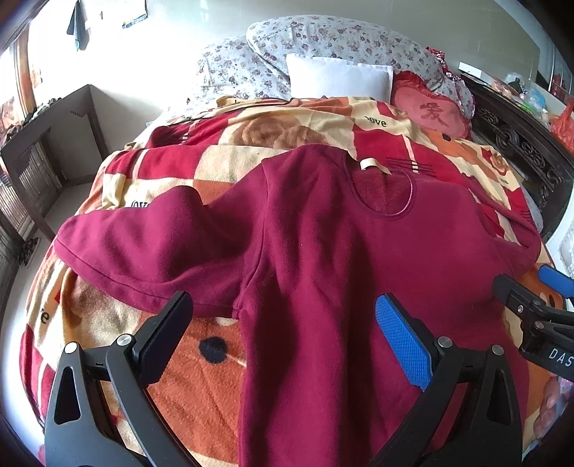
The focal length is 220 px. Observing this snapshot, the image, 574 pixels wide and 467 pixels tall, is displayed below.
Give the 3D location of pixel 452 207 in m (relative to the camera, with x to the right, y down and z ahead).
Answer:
(0.231, -0.037, 0.236)

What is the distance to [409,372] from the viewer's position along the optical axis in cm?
6.6

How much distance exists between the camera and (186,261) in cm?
19.9

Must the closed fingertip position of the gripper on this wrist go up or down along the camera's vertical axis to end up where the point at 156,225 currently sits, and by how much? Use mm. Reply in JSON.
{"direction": "up", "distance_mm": 44}

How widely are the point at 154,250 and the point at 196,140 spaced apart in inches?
10.19

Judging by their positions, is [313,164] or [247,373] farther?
[313,164]

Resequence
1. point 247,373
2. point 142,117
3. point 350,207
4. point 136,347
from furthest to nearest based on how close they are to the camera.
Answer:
point 142,117 → point 350,207 → point 247,373 → point 136,347

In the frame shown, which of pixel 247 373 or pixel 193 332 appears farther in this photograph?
pixel 193 332

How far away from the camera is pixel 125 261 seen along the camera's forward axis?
0.199m

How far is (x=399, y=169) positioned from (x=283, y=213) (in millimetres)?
291

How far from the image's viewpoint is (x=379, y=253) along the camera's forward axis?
9.04 inches

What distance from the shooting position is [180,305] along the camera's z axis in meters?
0.094

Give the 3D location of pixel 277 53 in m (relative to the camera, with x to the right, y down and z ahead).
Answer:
(-0.026, -0.695, 0.641)

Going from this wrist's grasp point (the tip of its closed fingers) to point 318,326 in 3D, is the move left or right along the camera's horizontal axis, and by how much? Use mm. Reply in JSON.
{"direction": "right", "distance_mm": 29}

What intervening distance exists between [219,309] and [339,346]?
11.0 centimetres

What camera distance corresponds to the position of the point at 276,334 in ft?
0.566

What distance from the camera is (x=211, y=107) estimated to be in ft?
1.956

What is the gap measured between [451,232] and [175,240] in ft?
1.046

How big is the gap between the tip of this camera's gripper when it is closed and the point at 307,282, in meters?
0.067

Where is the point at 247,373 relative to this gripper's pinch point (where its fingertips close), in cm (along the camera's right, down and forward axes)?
(-2.8, 7.3, 1.6)

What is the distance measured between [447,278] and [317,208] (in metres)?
0.170

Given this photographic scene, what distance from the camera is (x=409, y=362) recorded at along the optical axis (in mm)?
68

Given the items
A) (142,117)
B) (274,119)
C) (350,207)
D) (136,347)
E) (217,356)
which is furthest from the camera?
(142,117)

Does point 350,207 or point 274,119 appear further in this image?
point 274,119

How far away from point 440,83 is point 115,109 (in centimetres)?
189.7

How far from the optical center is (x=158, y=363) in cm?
6.6

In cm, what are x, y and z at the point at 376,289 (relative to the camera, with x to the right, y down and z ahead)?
(9.5, 5.6, 20.7)
